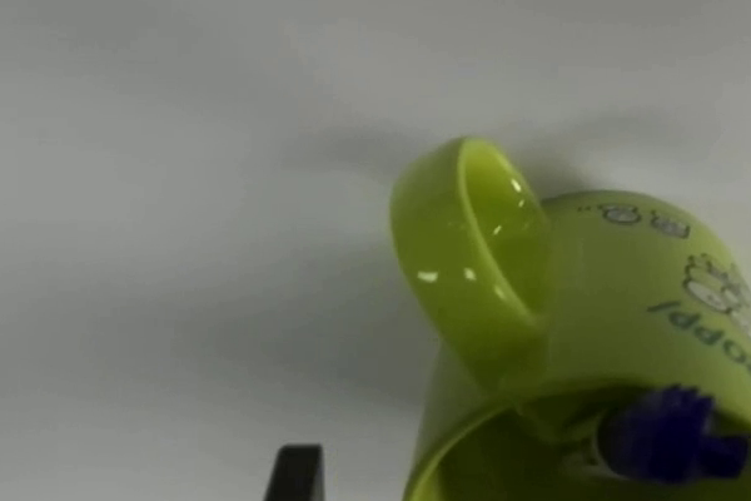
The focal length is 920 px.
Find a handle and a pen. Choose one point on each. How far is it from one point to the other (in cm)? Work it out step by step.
Handle: pixel (448, 269), depth ≈ 17.9 cm
Pen: pixel (667, 433), depth ≈ 15.0 cm
Offset in the image plane ≈ 4.6 cm
Depth offset = 17.9 - 15.0 = 2.9 cm
Total distance = sqrt(offset in the image plane^2 + depth offset^2) = sqrt(4.6^2 + 2.9^2) = 5.4 cm
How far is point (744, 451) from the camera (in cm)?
15.0
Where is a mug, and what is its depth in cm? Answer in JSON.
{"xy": [597, 306], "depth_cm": 19.0}
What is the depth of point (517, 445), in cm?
27.4
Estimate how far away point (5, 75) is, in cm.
25.7
